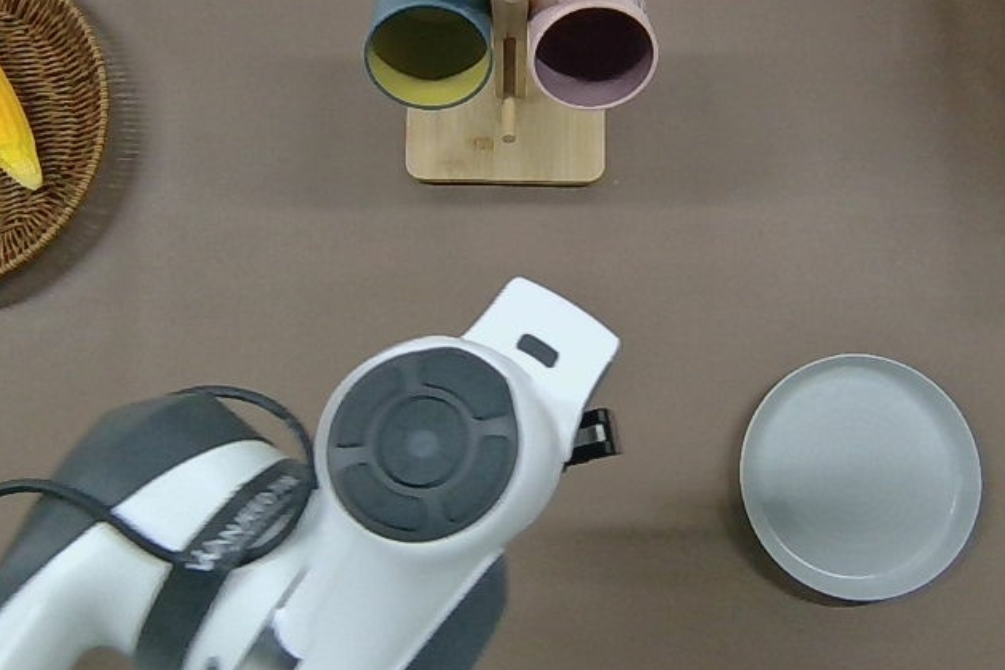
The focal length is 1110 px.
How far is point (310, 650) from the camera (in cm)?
40.0
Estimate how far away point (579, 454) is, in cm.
67.0
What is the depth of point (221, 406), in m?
0.463
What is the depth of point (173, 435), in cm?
43.1
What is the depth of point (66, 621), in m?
0.408
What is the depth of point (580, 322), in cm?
54.3
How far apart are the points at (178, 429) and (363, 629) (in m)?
0.111
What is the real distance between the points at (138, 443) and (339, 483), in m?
0.097
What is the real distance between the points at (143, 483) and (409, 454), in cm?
11.3
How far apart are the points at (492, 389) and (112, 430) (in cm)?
15.4
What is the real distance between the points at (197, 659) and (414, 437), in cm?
12.3
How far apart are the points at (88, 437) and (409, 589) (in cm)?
14.5
